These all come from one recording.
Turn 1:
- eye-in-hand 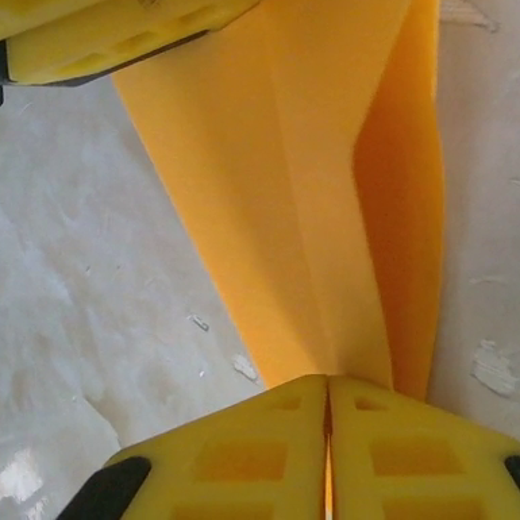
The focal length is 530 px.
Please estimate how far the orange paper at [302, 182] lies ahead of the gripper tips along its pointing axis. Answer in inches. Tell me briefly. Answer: Something like 0.7 inches.
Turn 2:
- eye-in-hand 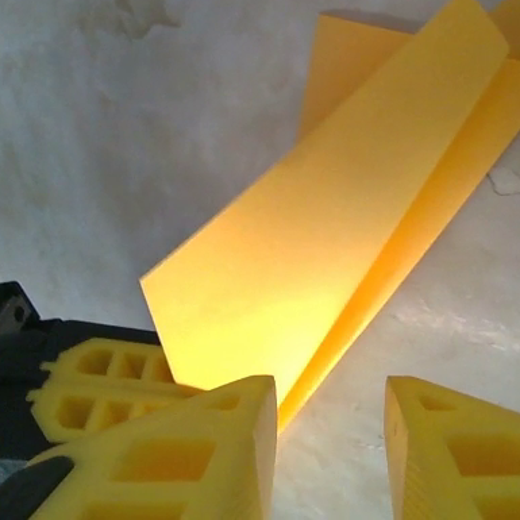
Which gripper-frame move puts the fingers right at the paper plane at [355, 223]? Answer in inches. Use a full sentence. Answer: Move 0.2 inches to the right, 0.5 inches up and 1.7 inches forward.
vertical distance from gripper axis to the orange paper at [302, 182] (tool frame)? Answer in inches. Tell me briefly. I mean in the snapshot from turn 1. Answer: 1.3 inches up.
